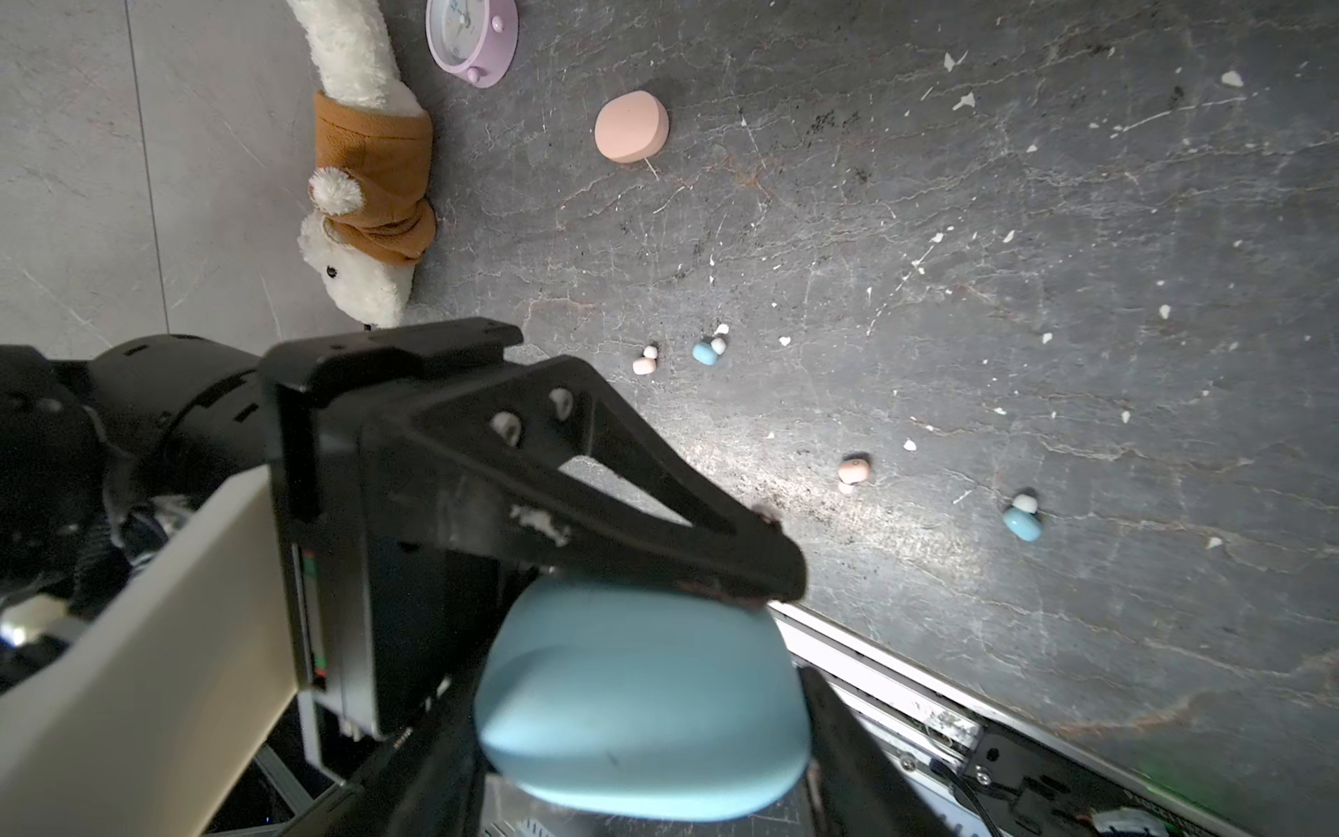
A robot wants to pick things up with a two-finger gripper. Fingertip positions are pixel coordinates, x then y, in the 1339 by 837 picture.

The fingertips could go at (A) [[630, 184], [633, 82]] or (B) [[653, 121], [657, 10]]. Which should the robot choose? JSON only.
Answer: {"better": "A", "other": "finger_hits_object"}

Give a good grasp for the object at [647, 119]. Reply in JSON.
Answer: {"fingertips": [[626, 92], [643, 177]]}

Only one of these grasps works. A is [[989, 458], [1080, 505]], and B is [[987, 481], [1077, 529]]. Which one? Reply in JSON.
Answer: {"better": "B", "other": "misses"}

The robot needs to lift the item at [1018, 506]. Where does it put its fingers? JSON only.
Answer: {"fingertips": [[984, 525], [1061, 502]]}

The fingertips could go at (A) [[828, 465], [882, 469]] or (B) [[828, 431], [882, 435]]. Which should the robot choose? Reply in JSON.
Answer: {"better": "A", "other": "misses"}

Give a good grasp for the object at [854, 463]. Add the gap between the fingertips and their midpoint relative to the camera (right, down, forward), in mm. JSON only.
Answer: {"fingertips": [[825, 469], [884, 478]], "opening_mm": 41, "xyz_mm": [161, 38, 353]}

